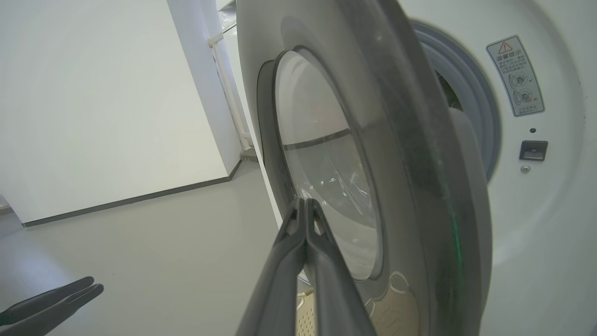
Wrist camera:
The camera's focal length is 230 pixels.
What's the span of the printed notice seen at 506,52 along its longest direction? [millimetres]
About 78 millimetres
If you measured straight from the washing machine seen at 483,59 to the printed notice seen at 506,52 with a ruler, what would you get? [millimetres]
About 19 millimetres
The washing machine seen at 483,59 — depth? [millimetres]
About 228 millimetres
